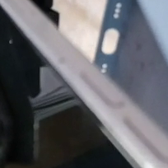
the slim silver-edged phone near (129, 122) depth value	6.6 centimetres
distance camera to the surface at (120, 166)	6.4 centimetres
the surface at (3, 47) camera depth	10.4 centimetres
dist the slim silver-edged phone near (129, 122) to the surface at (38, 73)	2.8 centimetres
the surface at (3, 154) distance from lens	10.2 centimetres
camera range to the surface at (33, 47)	8.7 centimetres
